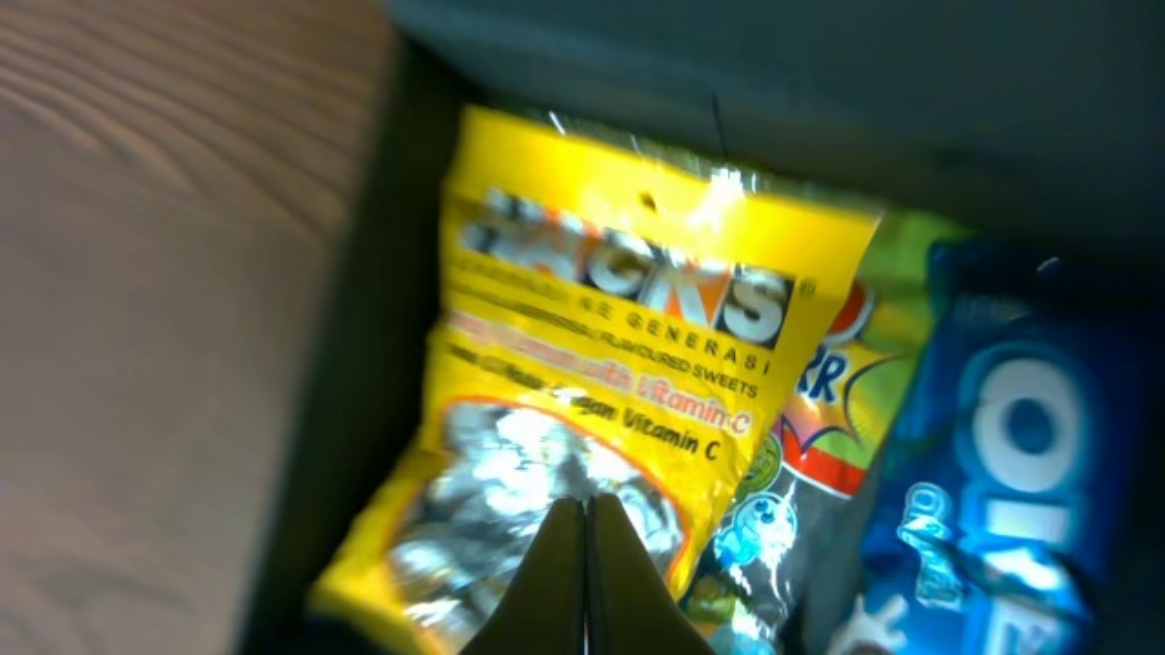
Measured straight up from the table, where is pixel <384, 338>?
5.9 cm
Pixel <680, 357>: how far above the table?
4.8 cm
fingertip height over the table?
10.6 cm
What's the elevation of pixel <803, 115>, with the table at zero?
7.6 cm
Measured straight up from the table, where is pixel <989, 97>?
7.4 cm
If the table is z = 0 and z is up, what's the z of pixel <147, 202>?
0.0 cm
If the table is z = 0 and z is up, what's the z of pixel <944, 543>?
4.0 cm
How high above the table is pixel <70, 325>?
0.0 cm
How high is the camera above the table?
19.5 cm
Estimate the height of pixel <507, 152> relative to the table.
4.6 cm
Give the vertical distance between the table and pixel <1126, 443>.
3.7 cm
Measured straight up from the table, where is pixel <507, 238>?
4.9 cm
